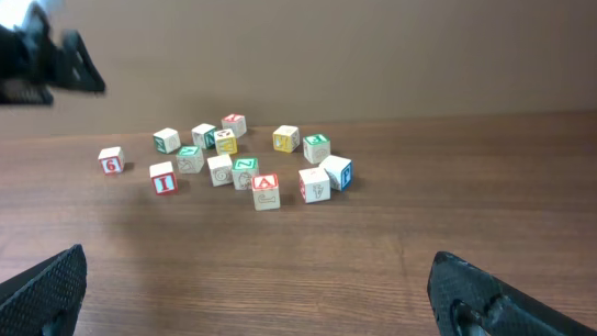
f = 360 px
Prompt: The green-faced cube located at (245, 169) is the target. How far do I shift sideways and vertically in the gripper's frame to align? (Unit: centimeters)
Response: 1.8 cm left and 15.6 cm down.

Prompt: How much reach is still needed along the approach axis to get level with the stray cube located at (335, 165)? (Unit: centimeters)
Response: 31.5 cm.

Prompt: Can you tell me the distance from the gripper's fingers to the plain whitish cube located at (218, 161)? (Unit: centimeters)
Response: 38.9 cm.

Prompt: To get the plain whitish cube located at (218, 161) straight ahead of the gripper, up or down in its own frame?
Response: Down.

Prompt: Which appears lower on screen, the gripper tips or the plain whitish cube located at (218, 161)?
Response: The gripper tips.

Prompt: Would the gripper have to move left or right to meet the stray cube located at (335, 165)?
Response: Right.

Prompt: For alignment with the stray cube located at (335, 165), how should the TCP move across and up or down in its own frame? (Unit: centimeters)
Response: 9.4 cm right and 14.2 cm down.

